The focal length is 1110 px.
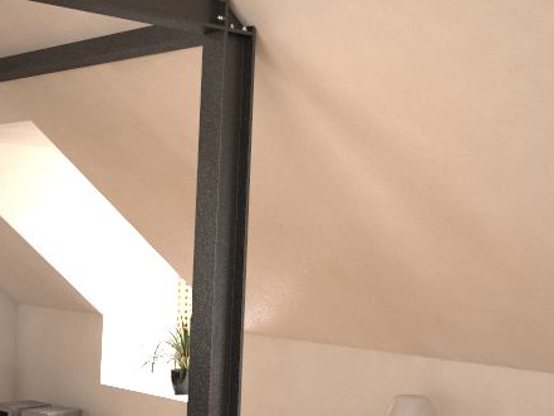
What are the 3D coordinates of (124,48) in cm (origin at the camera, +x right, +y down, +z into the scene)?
(-60, -63, 445)

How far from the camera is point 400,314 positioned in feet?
17.1

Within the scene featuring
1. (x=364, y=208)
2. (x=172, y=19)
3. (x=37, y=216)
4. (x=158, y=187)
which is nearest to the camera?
(x=172, y=19)

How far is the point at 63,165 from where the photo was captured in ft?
24.8

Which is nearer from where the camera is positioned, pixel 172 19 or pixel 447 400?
pixel 172 19

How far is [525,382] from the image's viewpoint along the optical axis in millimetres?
4940

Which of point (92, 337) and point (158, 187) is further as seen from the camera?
point (92, 337)

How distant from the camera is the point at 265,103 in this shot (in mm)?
4399

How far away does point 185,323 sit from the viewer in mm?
7929

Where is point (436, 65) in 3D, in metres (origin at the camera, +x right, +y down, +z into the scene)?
(0.52, -0.47, 3.62)

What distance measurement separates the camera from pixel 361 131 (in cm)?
417

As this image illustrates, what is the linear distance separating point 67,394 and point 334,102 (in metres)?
4.63

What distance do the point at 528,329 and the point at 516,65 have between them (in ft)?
5.27

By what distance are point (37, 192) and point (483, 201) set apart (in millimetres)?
4075

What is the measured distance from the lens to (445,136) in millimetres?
3894

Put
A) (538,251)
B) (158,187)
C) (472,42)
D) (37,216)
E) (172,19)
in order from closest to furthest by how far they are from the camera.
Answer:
(472,42) < (172,19) < (538,251) < (158,187) < (37,216)

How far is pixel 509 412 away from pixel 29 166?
3772 mm

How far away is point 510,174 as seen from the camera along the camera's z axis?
3851mm

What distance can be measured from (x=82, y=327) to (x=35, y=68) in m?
3.25

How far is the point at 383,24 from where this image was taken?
3602mm

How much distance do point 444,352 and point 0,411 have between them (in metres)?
3.93

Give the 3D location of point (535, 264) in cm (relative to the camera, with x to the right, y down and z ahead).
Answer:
(99, 22, 422)
